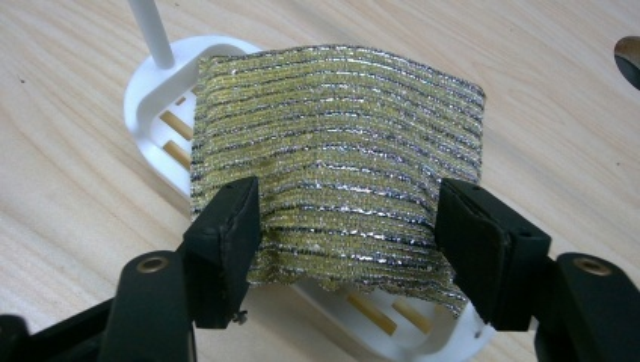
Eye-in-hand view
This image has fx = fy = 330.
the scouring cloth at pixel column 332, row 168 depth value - 4.2 inches
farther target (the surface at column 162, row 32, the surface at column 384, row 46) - The surface at column 384, row 46
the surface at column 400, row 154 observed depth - 4.3 inches
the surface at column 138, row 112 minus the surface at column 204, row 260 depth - 2.4 inches
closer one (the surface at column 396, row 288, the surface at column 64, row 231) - The surface at column 396, row 288
